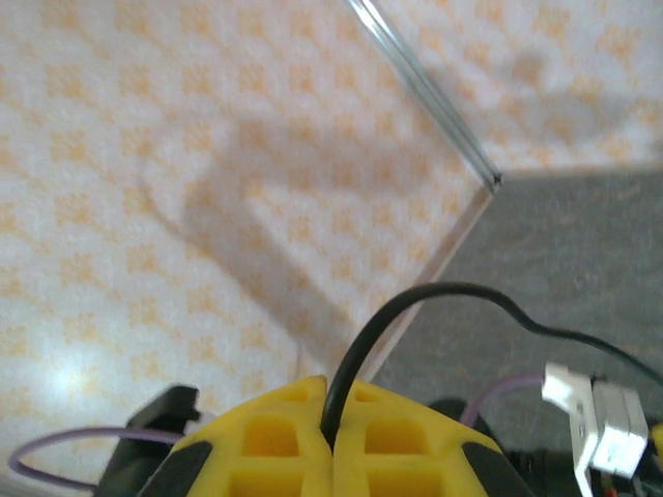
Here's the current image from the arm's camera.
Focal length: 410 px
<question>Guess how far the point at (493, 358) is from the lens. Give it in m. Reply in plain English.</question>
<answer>In camera coordinates, the point at (493, 358) has a depth of 0.630m.</answer>
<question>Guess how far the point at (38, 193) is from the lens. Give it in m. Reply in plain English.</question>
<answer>In camera coordinates, the point at (38, 193) has a depth of 0.597m.</answer>
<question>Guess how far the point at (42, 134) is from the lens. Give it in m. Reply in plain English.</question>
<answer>In camera coordinates, the point at (42, 134) has a depth of 0.591m.</answer>
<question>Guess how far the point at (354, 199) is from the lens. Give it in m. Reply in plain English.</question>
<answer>In camera coordinates, the point at (354, 199) has a depth of 0.831m.</answer>
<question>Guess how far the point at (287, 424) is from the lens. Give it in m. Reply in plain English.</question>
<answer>In camera coordinates, the point at (287, 424) has a depth of 0.070m.</answer>
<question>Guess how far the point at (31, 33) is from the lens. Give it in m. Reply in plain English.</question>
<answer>In camera coordinates, the point at (31, 33) has a depth of 0.572m.</answer>
